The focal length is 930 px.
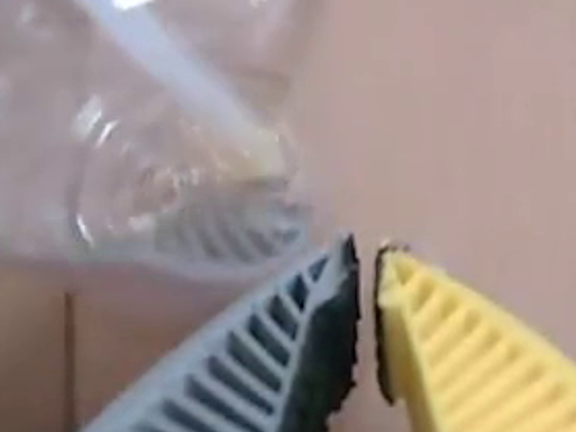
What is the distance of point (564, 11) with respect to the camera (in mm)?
186

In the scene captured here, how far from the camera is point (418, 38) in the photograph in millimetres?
187

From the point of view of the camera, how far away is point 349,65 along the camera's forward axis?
18.7cm

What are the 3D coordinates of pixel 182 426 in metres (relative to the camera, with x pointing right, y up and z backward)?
(-0.010, -0.021, -0.101)

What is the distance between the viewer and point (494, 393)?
0.103 m

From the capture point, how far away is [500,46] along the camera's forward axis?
18.6cm

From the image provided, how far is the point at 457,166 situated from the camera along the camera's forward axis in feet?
0.593

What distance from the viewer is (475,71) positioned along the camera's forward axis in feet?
0.607

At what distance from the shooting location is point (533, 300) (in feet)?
0.570

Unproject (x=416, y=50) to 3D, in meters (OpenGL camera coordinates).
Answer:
(0.026, 0.034, -0.187)
